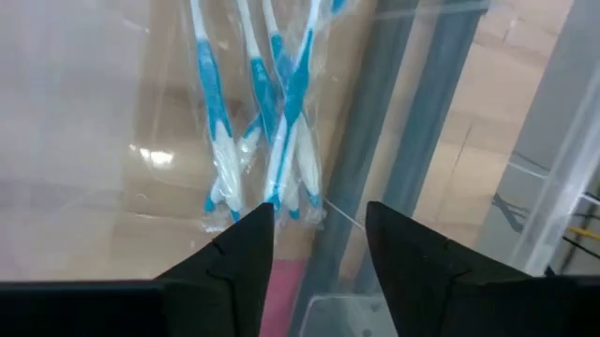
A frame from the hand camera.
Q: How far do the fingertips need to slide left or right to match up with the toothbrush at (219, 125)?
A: left by 6.0 cm
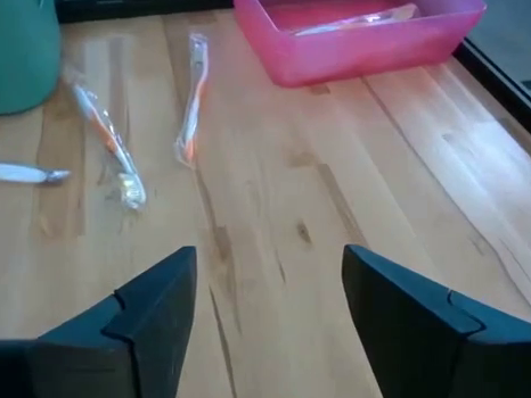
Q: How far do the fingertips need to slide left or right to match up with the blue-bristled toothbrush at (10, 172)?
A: left by 21.3 cm
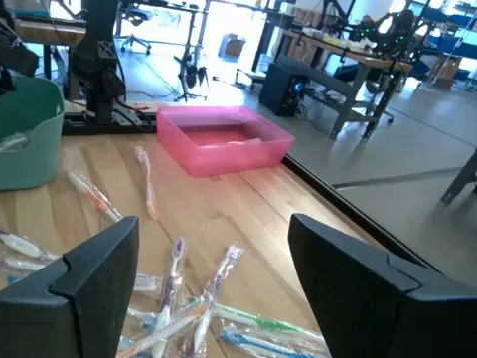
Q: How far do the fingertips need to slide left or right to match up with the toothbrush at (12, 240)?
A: left by 22.6 cm
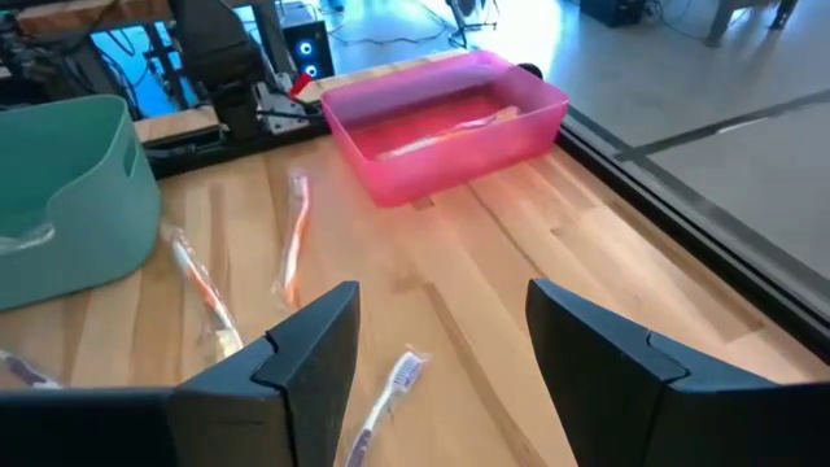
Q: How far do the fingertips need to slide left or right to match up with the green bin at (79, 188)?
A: left by 28.0 cm
